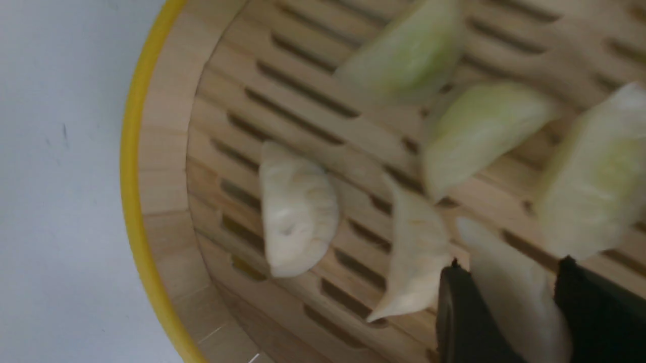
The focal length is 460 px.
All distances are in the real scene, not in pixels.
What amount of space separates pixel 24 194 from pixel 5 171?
0.057ft

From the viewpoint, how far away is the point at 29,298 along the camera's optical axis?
0.243 meters

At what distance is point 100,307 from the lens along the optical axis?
23.1 centimetres

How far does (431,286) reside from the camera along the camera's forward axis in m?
0.161

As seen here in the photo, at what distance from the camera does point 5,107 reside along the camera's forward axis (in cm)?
24.0

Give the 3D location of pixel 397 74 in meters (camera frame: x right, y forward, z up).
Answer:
(0.026, 0.161, 0.040)

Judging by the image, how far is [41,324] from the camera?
241mm

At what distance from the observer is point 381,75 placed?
0.163 m

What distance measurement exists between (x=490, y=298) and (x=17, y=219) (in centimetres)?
24.0

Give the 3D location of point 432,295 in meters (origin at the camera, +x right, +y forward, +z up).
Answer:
(0.038, 0.163, -0.038)

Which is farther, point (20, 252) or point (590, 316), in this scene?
point (20, 252)

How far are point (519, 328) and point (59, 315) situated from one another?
225mm

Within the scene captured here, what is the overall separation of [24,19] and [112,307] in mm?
152

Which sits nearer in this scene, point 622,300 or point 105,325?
point 622,300

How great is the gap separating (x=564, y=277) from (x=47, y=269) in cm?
23.9

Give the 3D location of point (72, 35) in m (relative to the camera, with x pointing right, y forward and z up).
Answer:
(-0.123, 0.225, 0.075)

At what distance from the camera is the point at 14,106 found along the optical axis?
0.238 meters

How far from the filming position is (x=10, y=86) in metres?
0.238

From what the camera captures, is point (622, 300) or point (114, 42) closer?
point (622, 300)

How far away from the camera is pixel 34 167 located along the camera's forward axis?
0.239 m
